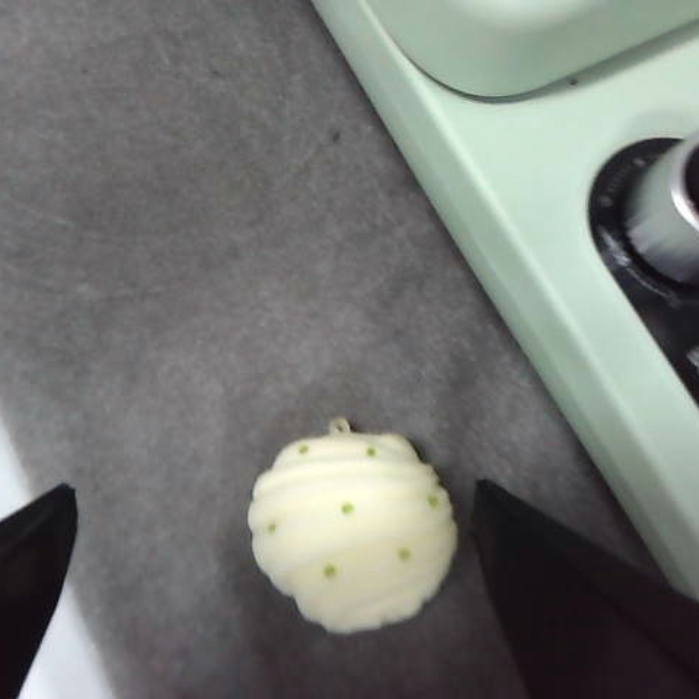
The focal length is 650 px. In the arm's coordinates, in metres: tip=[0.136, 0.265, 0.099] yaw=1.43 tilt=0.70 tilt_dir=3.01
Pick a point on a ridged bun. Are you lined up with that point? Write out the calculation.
Ridged bun: pixel (354, 527)
Going straight down, the gripper lands at: (278, 524)
Error right in the image ≈ 0.019 m
Error up in the image ≈ 0.000 m
Image right, in the arm's axes = (cos(yaw), sin(yaw)) = (cos(1.43), sin(1.43)) = (0.140, 0.990)
Image up, in the arm's axes = (-sin(yaw), cos(yaw)) = (-0.990, 0.140)
Move = error right * image right + error up * image up = 0.019 * (0.140, 0.990) + 0.000 * (-0.990, 0.140) = (0.003, 0.019) m
Target = tip + move = (0.136, 0.265) + (0.003, 0.019) = (0.139, 0.284) m
Length of the move = sqrt(0.003^2 + 0.019^2) = 0.019 m
Lined up (within 0.02 m)? 0.019 < 0.02, so yes
